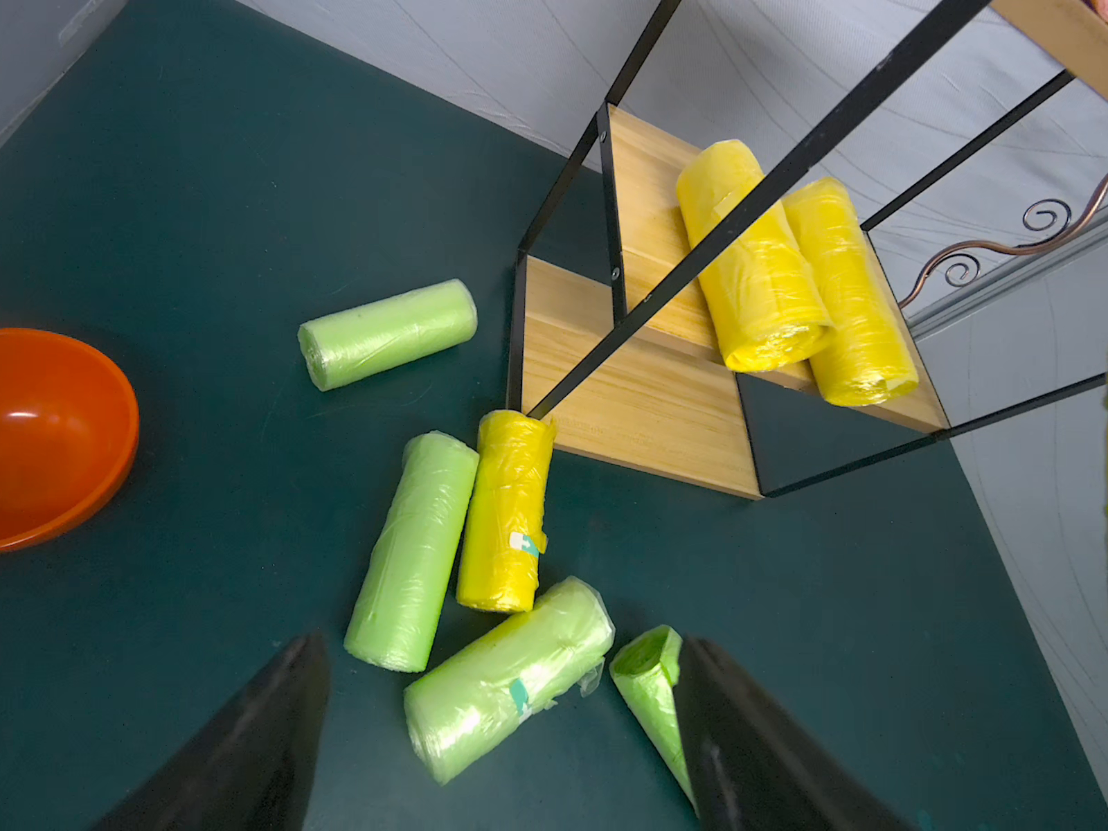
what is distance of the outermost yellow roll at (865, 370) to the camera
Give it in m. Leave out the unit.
0.263
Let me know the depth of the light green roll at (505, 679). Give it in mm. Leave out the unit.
279
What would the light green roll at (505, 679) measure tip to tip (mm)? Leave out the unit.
140
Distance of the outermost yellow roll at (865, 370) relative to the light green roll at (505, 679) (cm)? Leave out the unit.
26.7
